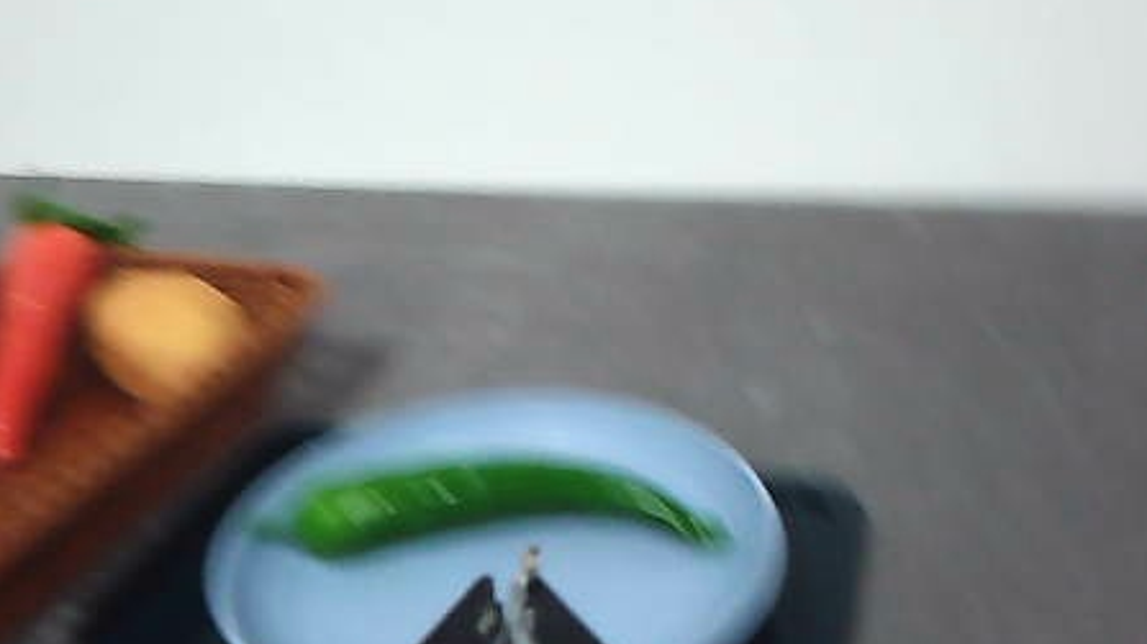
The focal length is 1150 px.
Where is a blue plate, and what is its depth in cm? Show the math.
Location: (324, 624)
Edges: (207, 569), (780, 529)
Span in pixels = sqrt((780 - 207)^2 + (569 - 529)^2) = 574 px
Real span: about 20.1 cm
Depth = focal length * real span / span in pixels = 1150 * 20.1 / 574 = 40.3 cm
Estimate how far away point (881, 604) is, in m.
0.40
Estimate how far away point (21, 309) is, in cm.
53.3
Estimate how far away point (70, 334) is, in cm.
54.9
